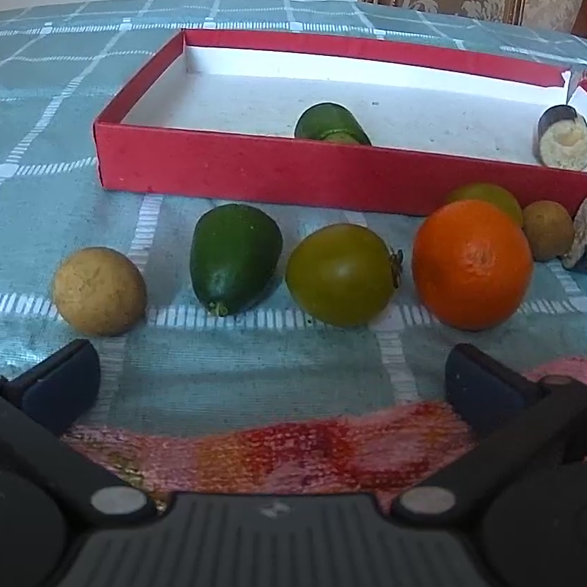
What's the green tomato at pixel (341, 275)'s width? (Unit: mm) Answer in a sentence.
Width-wise, the green tomato at pixel (341, 275) comes in at 35 mm.
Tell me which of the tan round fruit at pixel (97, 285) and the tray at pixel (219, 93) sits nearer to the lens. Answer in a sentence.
Of the two, the tan round fruit at pixel (97, 285) and the tray at pixel (219, 93), the one nearest the camera is the tan round fruit.
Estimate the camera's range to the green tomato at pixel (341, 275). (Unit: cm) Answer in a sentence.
The distance between the lens and the green tomato at pixel (341, 275) is 16.3 cm.
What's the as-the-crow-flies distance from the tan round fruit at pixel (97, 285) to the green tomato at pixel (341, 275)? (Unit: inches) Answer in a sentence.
The Euclidean distance from the tan round fruit at pixel (97, 285) to the green tomato at pixel (341, 275) measures 3.0 in.
